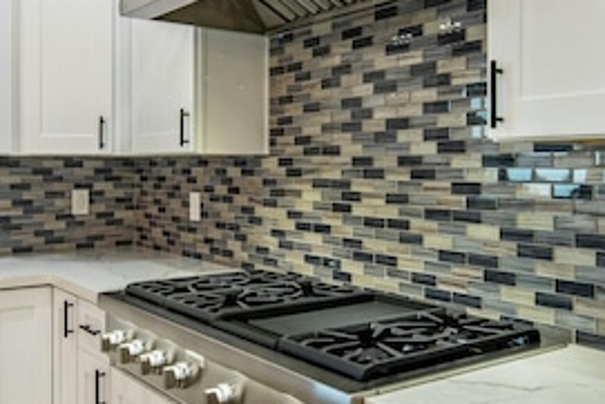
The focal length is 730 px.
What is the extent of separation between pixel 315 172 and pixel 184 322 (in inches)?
32.1

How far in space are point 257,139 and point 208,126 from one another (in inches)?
7.8

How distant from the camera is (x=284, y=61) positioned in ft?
8.70

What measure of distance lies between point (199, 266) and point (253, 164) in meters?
0.48

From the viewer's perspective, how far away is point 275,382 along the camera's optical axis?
1.50 meters

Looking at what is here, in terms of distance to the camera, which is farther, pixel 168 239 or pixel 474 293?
pixel 168 239

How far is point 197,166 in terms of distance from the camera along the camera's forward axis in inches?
125

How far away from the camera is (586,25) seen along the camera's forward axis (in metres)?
1.28

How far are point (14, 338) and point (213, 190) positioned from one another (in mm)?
976

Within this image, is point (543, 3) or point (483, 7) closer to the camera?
point (543, 3)

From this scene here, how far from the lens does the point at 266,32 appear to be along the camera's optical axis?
2.73 metres

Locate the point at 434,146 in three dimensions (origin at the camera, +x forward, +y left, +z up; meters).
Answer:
(2.04, -0.36, 0.15)

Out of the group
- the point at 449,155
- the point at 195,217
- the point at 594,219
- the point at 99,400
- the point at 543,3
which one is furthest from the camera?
the point at 195,217

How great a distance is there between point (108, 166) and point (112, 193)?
135 mm

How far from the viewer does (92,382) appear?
245 cm

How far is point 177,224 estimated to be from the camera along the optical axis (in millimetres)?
3344

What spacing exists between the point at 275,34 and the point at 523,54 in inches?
57.4

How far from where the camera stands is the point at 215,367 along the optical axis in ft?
5.60

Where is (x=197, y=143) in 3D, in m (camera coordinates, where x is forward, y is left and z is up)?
(2.59, 0.38, 0.21)

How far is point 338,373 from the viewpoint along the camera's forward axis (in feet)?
4.60

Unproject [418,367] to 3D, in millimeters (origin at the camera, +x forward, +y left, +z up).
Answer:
(1440, -226, -325)

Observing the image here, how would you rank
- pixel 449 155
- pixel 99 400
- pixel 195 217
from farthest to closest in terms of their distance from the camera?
pixel 195 217 → pixel 99 400 → pixel 449 155
